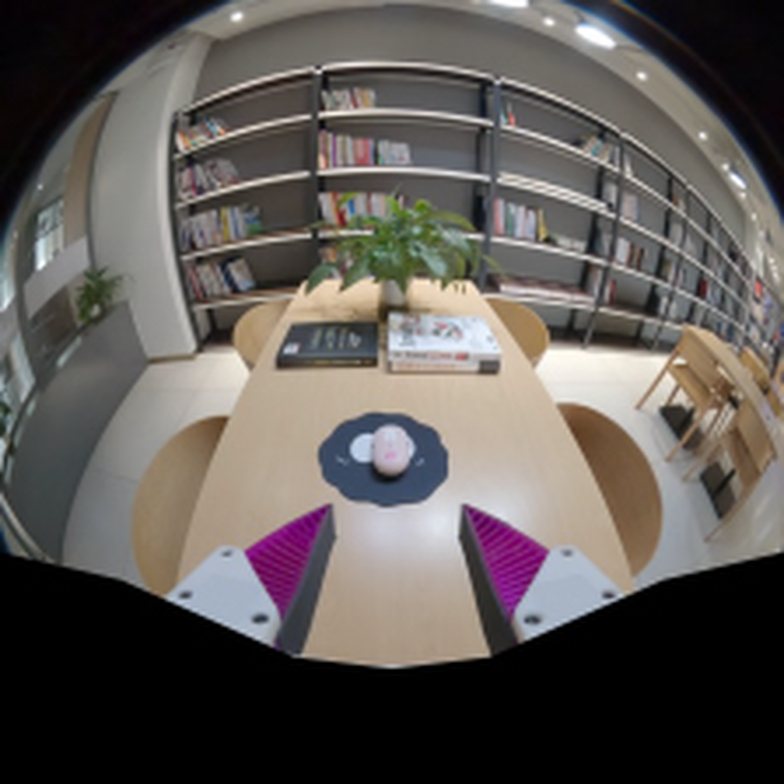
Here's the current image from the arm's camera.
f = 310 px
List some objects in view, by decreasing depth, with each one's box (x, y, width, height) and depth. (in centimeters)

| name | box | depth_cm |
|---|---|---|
| white book | [228, 259, 28, 31] | 197.5 |
| white book | [354, 192, 17, 25] | 174.2 |
| wooden chair | [231, 301, 59, 70] | 101.7 |
| wooden chair | [486, 298, 64, 70] | 101.6 |
| green potted plant | [304, 196, 196, 112] | 74.5 |
| black book | [276, 322, 102, 46] | 73.3 |
| white book | [388, 312, 112, 48] | 72.7 |
| wooden chair | [560, 402, 102, 172] | 56.5 |
| wooden chair | [133, 416, 95, 179] | 49.1 |
| pink round object | [371, 424, 39, 52] | 48.5 |
| wooden table | [178, 280, 456, 385] | 33.7 |

